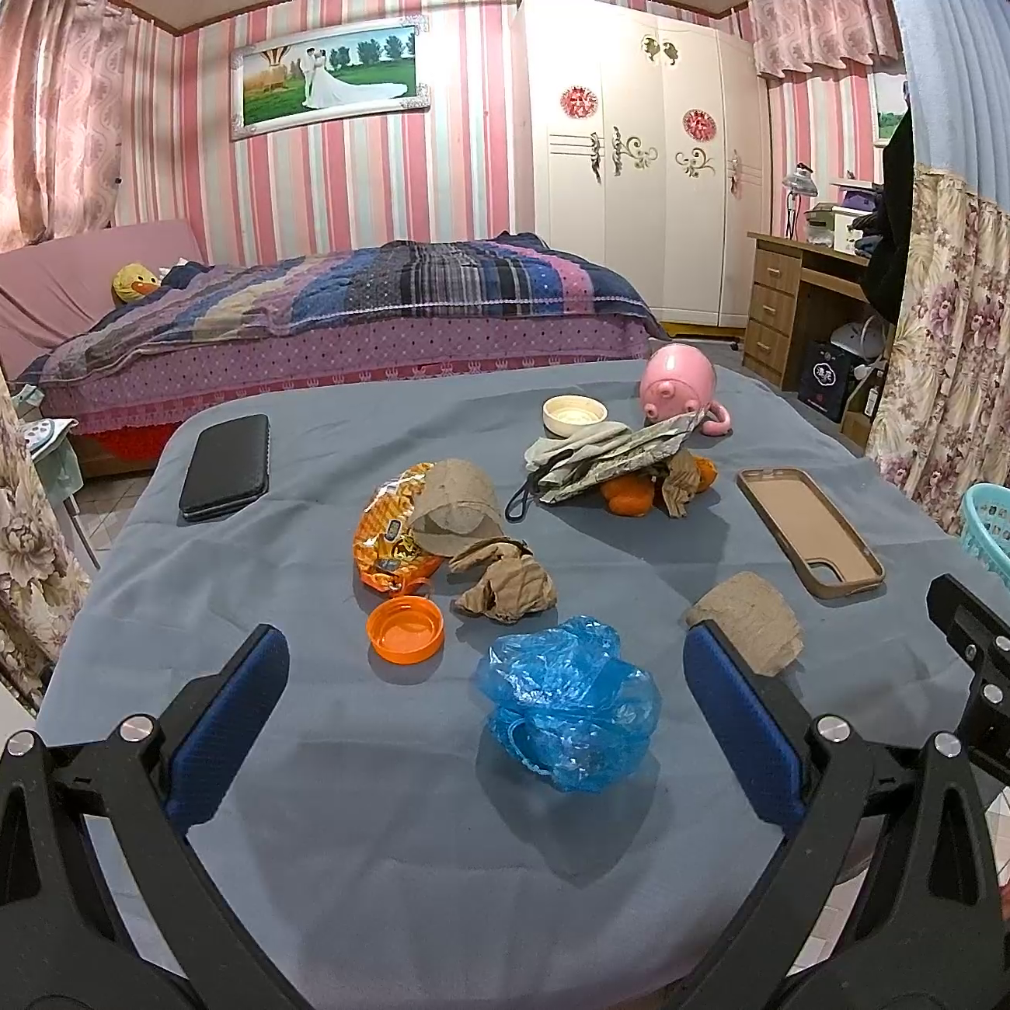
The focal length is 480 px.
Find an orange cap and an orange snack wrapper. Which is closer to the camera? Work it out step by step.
Orange cap: at (404, 630), depth ≈ 24.7 cm
Orange snack wrapper: at (391, 541), depth ≈ 30.0 cm
Depths: 24.7 < 30.0
Answer: orange cap
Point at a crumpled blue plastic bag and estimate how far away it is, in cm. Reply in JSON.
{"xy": [569, 712], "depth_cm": 16.4}
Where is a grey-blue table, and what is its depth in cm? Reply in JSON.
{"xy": [329, 816], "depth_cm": 16.0}
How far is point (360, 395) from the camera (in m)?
0.51
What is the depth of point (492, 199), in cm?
270.1
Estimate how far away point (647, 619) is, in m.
0.25
